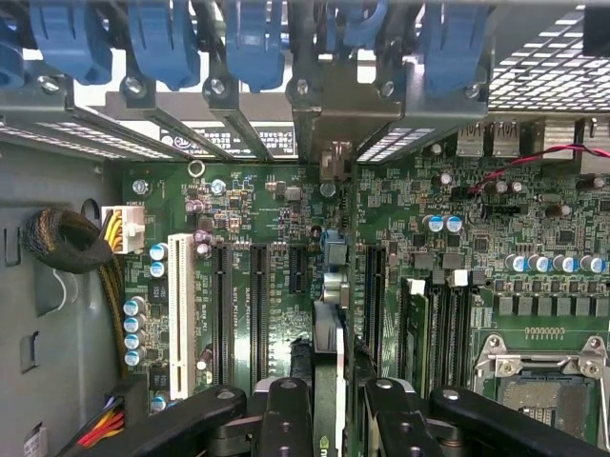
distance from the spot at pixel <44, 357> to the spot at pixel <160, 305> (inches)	2.3
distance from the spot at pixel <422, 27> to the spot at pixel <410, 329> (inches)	5.9
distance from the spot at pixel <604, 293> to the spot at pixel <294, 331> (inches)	6.7
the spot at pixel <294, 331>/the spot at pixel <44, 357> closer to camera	spot at pixel <44, 357>
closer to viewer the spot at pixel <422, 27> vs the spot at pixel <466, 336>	spot at pixel <422, 27>
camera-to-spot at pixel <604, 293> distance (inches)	8.0
